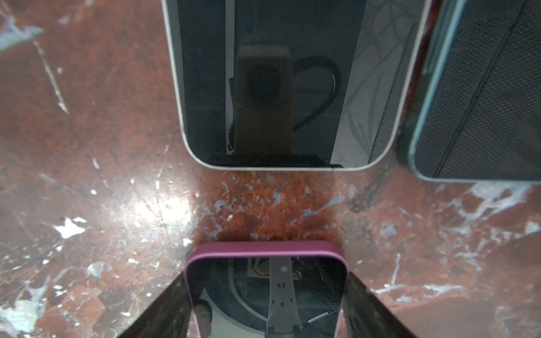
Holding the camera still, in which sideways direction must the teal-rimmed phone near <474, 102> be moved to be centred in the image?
left
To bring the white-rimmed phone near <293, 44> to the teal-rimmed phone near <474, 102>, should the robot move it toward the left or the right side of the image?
right
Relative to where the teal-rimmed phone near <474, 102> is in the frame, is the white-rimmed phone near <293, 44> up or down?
up
